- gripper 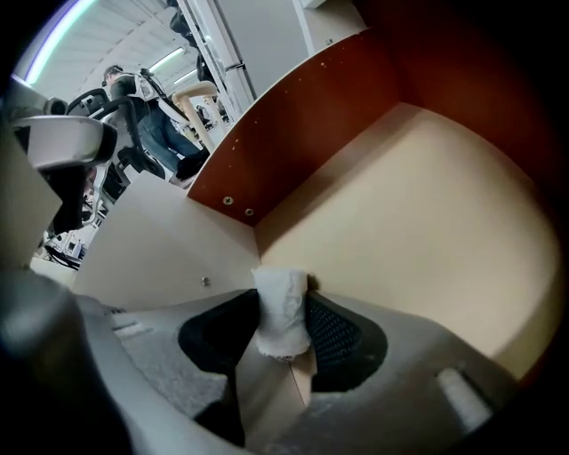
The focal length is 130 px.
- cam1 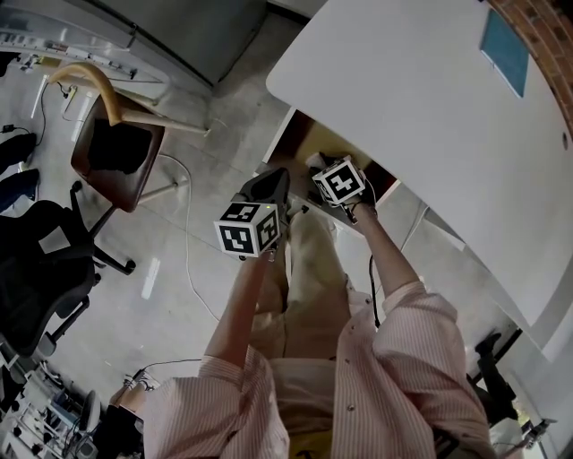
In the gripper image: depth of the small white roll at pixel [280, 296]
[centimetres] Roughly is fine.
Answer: 9
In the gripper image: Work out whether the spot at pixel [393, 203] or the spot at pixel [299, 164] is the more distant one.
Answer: spot at pixel [299, 164]
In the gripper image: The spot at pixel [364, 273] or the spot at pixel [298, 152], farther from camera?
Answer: spot at pixel [298, 152]
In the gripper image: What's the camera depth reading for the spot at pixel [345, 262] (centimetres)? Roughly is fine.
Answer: 10
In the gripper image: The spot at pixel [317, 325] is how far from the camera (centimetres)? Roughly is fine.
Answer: 8
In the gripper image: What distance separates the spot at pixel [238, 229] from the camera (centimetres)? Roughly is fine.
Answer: 17
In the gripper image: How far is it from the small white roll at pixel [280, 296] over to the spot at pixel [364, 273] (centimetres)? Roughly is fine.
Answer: 7
